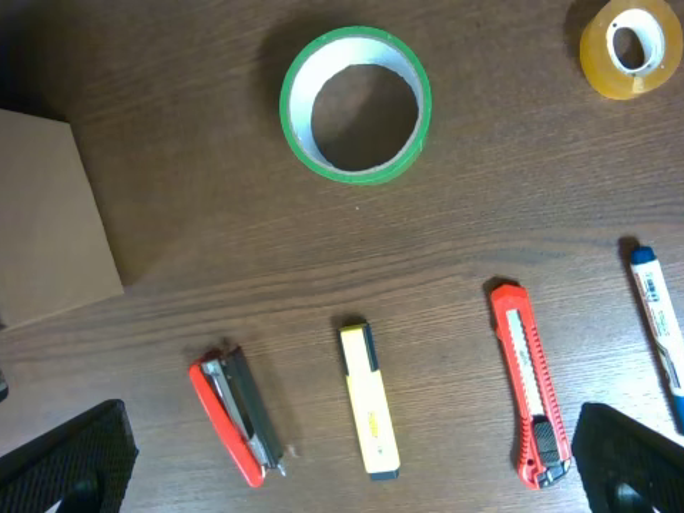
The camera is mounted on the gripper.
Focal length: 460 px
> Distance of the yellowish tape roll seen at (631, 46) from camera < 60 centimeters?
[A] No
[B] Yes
[B]
